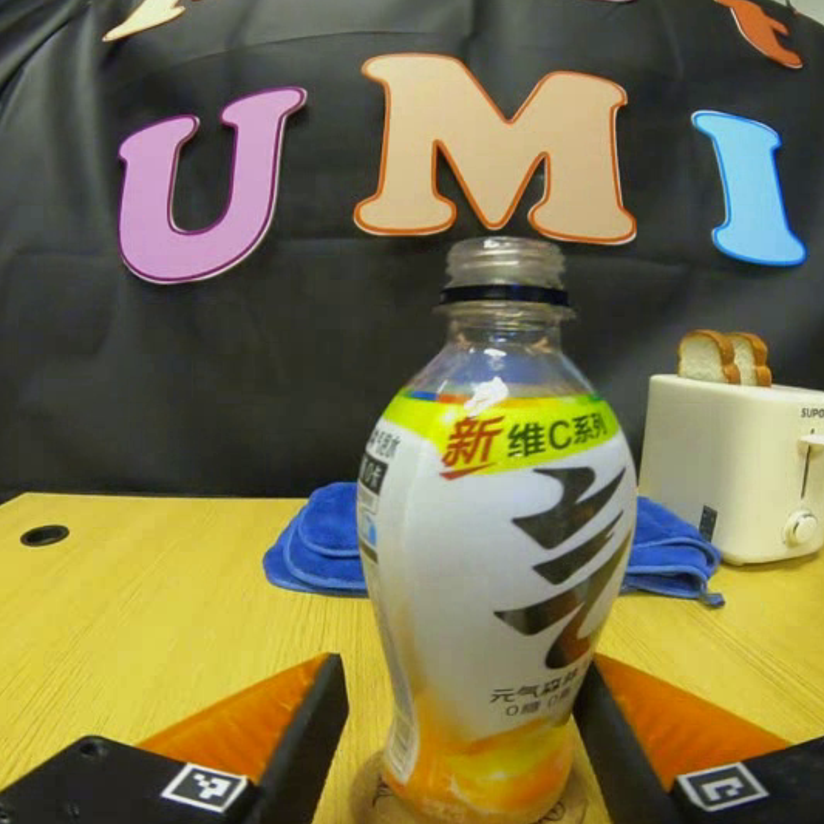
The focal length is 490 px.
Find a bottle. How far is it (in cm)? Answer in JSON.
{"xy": [495, 497], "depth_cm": 8.2}
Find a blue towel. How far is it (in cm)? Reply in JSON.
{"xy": [316, 554], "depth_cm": 32.6}
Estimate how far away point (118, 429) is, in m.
0.497
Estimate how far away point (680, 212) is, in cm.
53.3
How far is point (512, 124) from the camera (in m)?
0.476
